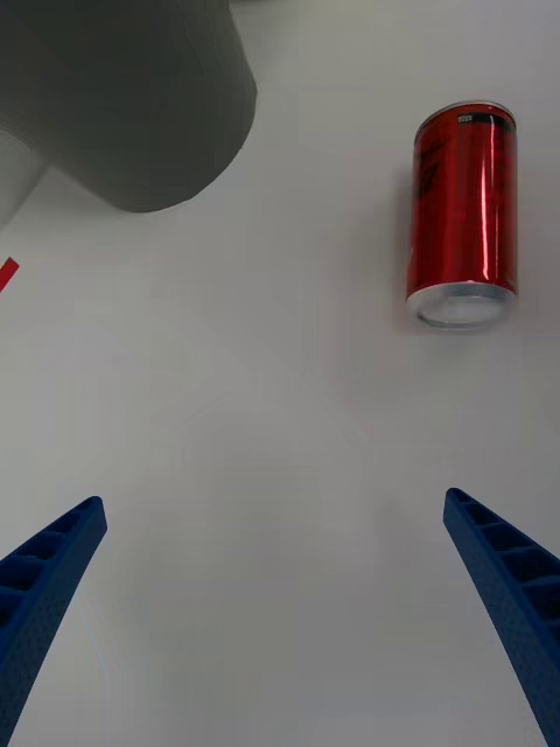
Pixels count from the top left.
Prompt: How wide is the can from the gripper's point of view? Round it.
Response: 2 inches

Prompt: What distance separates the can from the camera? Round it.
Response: 8 inches

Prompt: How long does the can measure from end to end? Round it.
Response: 4 inches

